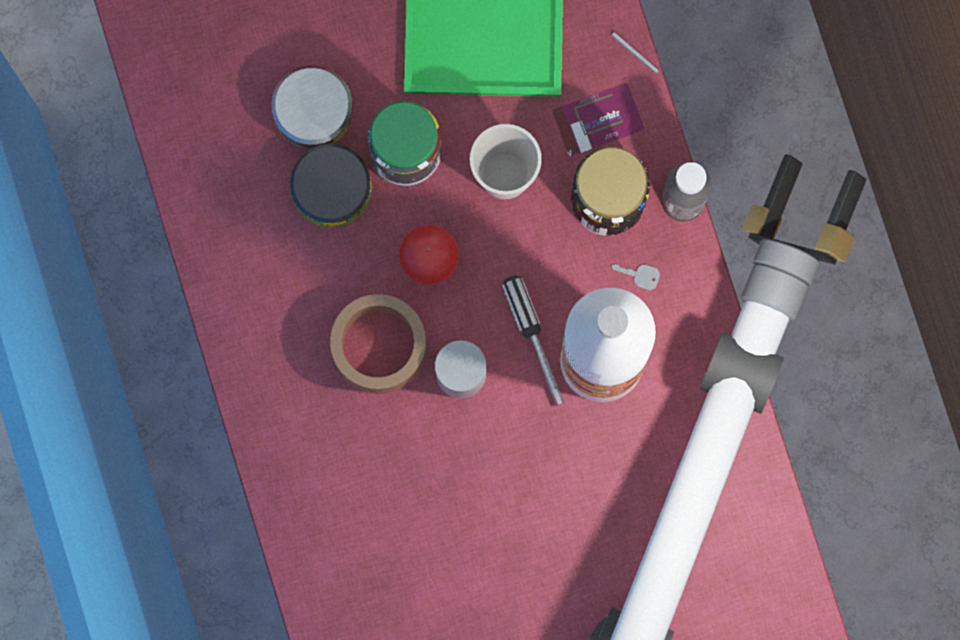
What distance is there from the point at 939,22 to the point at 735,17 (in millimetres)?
827

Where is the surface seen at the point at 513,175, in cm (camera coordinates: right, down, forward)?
(3.6, -15.3, 360.2)

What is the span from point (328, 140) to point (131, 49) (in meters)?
0.239

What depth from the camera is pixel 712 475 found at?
3388 millimetres

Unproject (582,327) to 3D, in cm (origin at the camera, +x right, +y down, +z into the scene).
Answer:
(10.0, 0.7, 332.0)

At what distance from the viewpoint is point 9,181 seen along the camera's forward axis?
12.081 ft

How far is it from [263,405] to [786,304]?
0.564m

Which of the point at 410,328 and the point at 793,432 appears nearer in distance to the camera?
the point at 410,328

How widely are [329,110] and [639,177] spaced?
34.2 centimetres

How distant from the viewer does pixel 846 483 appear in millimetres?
4436

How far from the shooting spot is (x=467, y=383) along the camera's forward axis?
3.508m

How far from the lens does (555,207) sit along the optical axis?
360.2cm

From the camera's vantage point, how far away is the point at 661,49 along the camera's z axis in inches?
177.69

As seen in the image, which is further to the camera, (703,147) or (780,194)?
(703,147)

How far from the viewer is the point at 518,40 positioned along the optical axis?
11.887 feet

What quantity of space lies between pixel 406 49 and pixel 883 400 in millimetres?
1107

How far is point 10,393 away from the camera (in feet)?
10.091

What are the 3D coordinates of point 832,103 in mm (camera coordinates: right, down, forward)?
(468, -287, 4503)

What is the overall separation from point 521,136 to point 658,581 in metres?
0.509

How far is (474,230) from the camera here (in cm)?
359.9

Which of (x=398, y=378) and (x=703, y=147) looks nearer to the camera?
(x=398, y=378)
